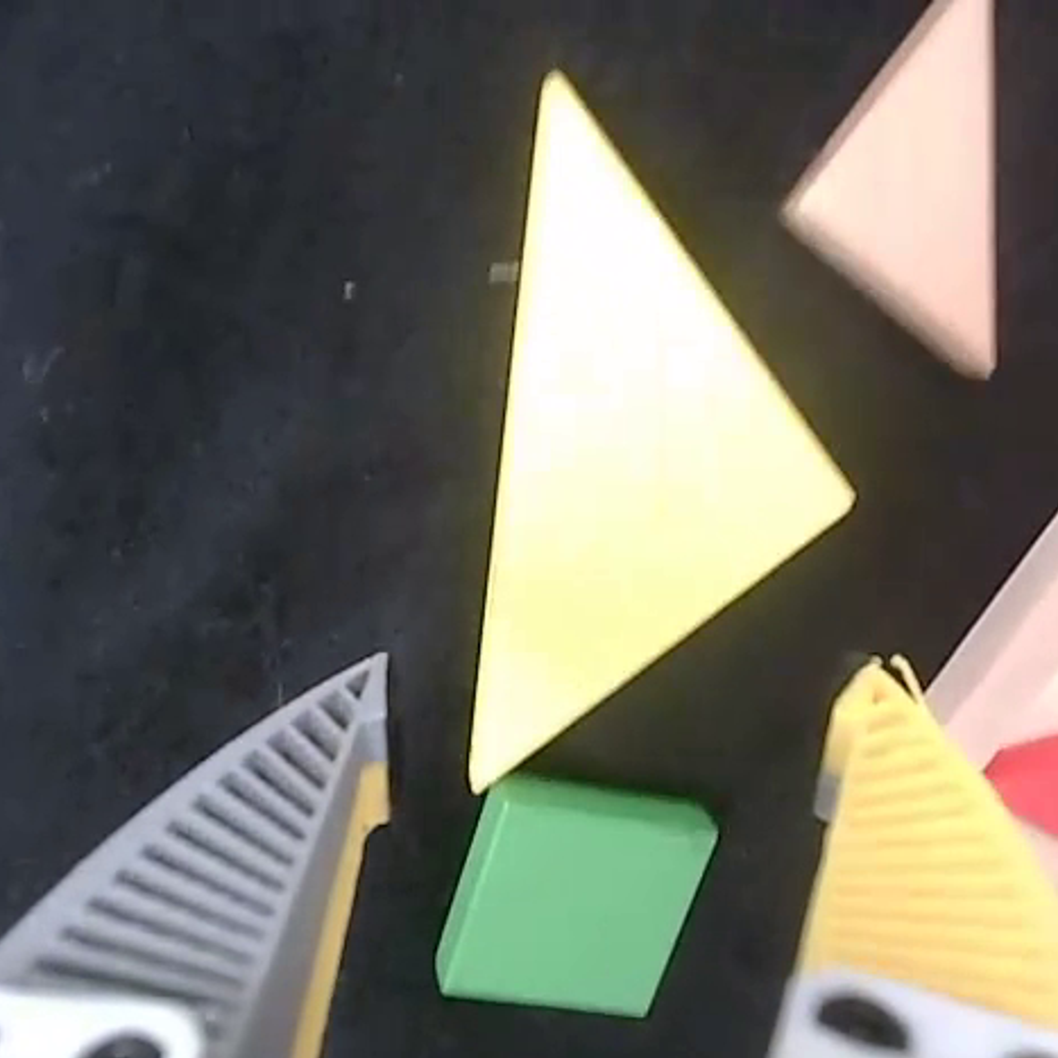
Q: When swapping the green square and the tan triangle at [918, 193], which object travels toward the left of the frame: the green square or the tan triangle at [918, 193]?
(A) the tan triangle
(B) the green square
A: A
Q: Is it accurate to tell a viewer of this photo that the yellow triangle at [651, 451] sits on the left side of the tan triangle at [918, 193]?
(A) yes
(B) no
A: A
